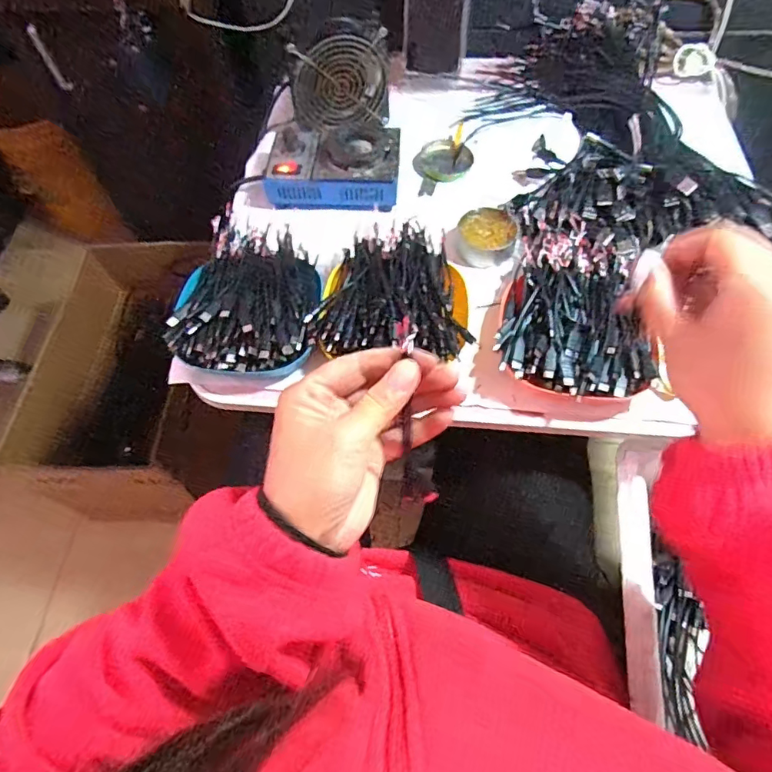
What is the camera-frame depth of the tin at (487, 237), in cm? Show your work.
Edge pixels: (456, 232), (517, 232)
Actual size across the line of sight ≈ 6.6 cm
Size in the image = 517 − 456 = 61 px
Focal length ≈ 510 px
Distance = focal length × actual size / size in the image = 510 × 6.6 / 61 = 55.2 cm
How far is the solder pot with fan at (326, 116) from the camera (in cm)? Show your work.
Edge pixels: (333, 19), (332, 210)
Actual size across the line of sight ≈ 21.7 cm
Size in the image = √((333 − 332)² + (210 − 19)²) = 191 px
Distance = focal length × actual size / size in the image = 510 × 21.7 / 191 = 57.9 cm
